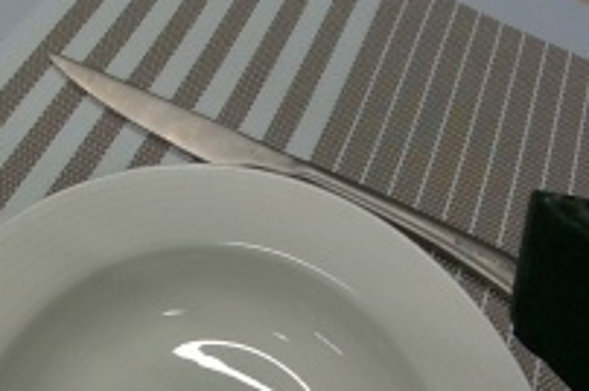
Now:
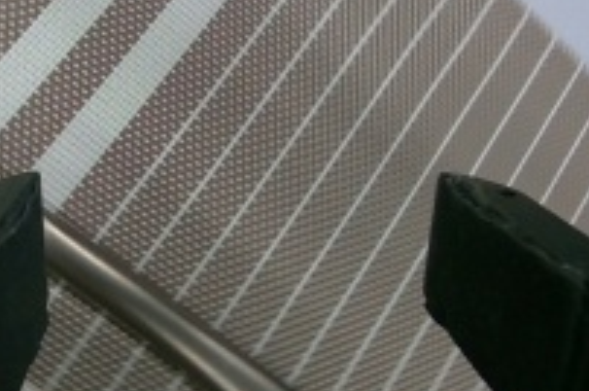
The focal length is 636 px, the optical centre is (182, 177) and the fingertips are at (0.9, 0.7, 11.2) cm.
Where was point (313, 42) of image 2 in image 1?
[409, 68]
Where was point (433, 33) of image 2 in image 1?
[473, 54]
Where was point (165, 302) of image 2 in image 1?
[384, 200]
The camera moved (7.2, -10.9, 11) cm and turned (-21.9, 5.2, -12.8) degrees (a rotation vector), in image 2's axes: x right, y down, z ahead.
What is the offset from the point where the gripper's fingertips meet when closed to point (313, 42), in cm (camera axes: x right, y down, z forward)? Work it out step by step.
Same point in image 1: (409, 68)
Lens distortion: small
Without the rotation = (409, 68) rotated by (21.9, -5.2, 12.8) degrees = (421, -147)
Shift in y = -147 - 42 = -189 px
Pixels from centre = -147 - 177 = -324 px
Depth = (focal length * move down - pixels from centre * move ahead) / shift = (636 * (-10.9) - (-324) * 11) / (-189) = (-6932.4 - (-3564)) / (-189) = -3368.4 / (-189) = 17.8 cm
Right of the camera = (x - centre x) * depth / focal length = (313 - 182) * 17.8 / 636 = 3.7 cm
Down from the camera = (y - centre y) * depth / focal length = (42 - 177) * 17.8 / 636 = -3.8 cm
Offset = (right, down, depth) - fingertips = (3.7, -3.8, 17.8) - (0.9, 0.7, 11.2) = (2.8, -4.5, 6.6) cm
If I closed now, would that point be between the fingertips? no
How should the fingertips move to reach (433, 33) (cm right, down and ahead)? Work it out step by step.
Same point in image 1: (473, 54)
Lens distortion: small
Without the rotation = (473, 54) rotated by (21.9, -5.2, 12.8) degrees = (491, -145)
Shift in y = -145 - 33 = -178 px
Pixels from centre = -145 - 177 = -322 px
Depth = (focal length * move down - pixels from centre * move ahead) / shift = (636 * (-10.9) - (-322) * 11) / (-178) = (-6932.4 - (-3542)) / (-178) = -3390.4 / (-178) = 19.0 cm
Right of the camera = (x - centre x) * depth / focal length = (433 - 182) * 19.0 / 636 = 7.5 cm
Down from the camera = (y - centre y) * depth / focal length = (33 - 177) * 19.0 / 636 = -4.3 cm
Offset = (right, down, depth) - fingertips = (7.5, -4.3, 19.0) - (0.9, 0.7, 11.2) = (6.6, -5.0, 7.8) cm
If I closed now, would that point be between the fingertips? no
